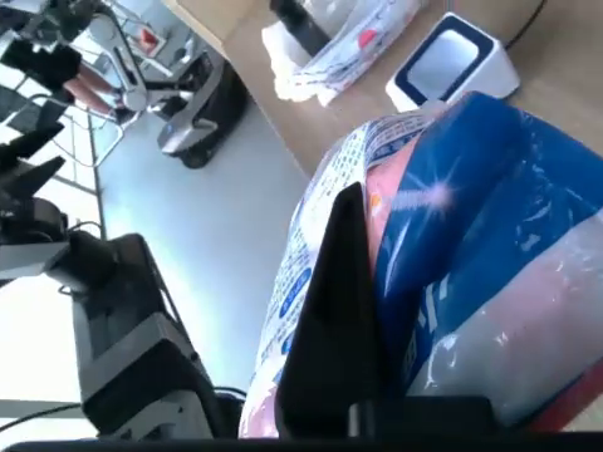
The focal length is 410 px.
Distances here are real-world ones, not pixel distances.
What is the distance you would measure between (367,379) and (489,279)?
0.089ft

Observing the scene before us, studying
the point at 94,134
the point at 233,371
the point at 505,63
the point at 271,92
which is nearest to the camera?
the point at 505,63

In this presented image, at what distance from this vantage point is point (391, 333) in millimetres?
79

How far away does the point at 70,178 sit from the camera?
9.859 feet

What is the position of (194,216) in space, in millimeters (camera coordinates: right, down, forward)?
(-541, -49, 2162)

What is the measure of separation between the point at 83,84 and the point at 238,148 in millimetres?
1361

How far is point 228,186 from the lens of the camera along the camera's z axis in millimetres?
2068

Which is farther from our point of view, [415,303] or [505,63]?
[505,63]

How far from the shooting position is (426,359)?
70mm

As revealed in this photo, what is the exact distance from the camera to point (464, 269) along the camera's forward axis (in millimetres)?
69

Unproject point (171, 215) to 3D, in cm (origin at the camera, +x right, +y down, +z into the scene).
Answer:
(-69.9, -5.9, 231.1)

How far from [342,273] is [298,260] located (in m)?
0.05

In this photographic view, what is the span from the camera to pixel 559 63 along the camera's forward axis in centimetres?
38.9

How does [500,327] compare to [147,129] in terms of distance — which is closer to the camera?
[500,327]

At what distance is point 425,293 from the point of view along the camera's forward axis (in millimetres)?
75

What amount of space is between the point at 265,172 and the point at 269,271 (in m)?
0.50

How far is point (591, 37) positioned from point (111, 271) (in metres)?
0.70

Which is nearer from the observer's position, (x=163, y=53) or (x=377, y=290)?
(x=377, y=290)

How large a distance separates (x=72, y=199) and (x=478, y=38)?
3.04 m

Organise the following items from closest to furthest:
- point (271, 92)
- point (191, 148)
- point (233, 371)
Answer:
point (271, 92)
point (233, 371)
point (191, 148)

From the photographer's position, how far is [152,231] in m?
2.37

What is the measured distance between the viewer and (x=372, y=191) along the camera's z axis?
95mm

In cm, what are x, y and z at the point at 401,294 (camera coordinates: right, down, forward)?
(1.9, 1.3, 7.7)
